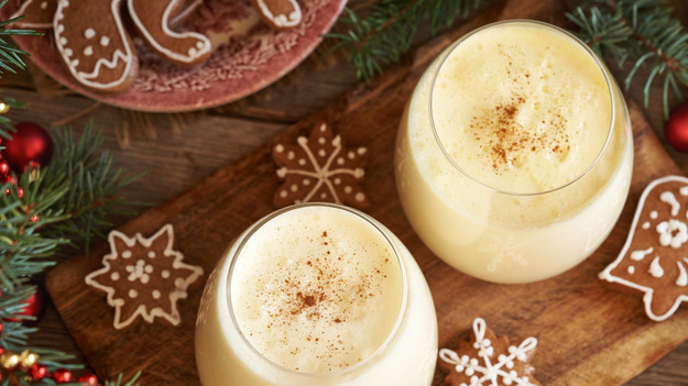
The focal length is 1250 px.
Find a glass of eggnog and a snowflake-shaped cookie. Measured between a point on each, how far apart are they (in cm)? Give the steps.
Glass of eggnog: at (316, 338), depth ≈ 46.4 cm
Snowflake-shaped cookie: at (143, 277), depth ≈ 54.7 cm
Offset across the image ≈ 8.6 cm
Depth offset = 54.7 − 46.4 = 8.3 cm
Straight-line distance = √(offset across the image² + depth offset²) = √(8.6² + 8.3²) = 12.0 cm
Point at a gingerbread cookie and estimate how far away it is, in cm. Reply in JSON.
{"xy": [670, 249], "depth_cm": 56.1}
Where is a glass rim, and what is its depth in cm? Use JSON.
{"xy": [542, 25], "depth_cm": 50.2}
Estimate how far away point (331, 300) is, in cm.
47.1
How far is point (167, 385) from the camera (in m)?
0.540
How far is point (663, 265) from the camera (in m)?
0.557
